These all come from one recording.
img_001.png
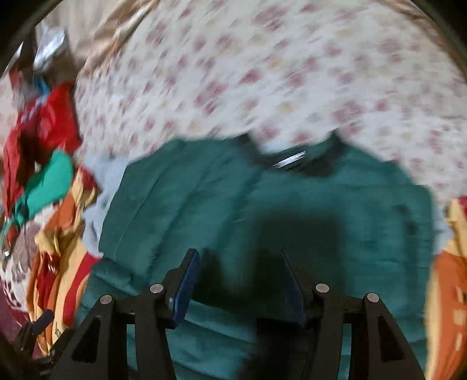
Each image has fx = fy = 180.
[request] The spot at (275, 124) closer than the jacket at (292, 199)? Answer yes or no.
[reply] no
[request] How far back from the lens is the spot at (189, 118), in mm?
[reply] 318 mm.
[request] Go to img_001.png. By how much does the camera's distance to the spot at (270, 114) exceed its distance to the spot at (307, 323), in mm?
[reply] 219 mm.
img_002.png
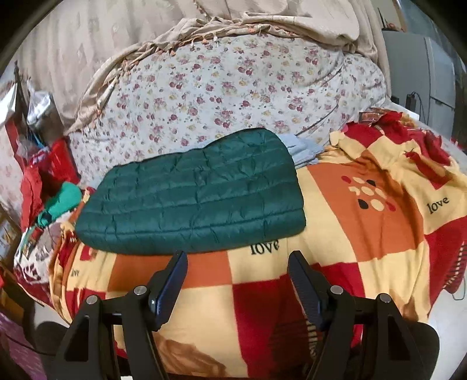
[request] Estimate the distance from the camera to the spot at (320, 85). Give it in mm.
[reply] About 511 mm.
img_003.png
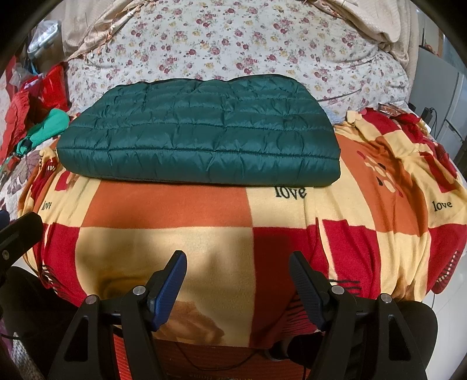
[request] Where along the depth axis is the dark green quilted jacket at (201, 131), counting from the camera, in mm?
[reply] Roughly 205 mm from the viewpoint.
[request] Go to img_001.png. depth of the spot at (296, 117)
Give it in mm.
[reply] 271 mm from the camera.
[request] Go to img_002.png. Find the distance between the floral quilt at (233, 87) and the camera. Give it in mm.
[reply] Close to 525 mm.
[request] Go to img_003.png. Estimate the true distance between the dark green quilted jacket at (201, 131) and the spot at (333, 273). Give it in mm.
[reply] About 232 mm, straight-line.
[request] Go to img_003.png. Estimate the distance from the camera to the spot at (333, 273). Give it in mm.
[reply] The spot at (333, 273) sits about 176 mm away.
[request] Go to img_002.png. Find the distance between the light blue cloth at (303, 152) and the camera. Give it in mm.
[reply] Somewhere near 448 mm.
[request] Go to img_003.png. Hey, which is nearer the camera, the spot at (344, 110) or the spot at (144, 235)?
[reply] The spot at (144, 235) is closer.
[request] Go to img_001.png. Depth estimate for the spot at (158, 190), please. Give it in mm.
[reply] 255 mm.
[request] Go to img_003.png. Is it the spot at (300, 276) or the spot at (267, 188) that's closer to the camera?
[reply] The spot at (300, 276), by the look of it.
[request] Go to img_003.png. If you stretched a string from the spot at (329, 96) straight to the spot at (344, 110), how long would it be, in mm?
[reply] About 74 mm, straight-line.
